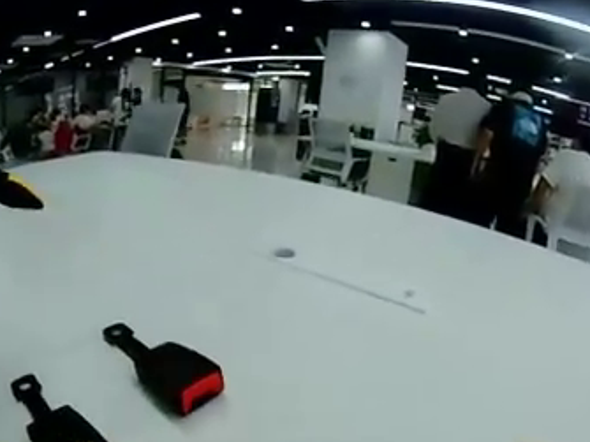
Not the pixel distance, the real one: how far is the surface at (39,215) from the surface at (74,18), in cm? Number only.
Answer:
640.9
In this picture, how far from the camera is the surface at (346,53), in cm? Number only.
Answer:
496.5
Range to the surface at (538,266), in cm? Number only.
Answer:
77.8
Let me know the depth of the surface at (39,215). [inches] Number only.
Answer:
31.1
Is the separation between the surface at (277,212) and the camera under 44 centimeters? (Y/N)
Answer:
N
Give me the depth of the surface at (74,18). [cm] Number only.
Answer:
499.0
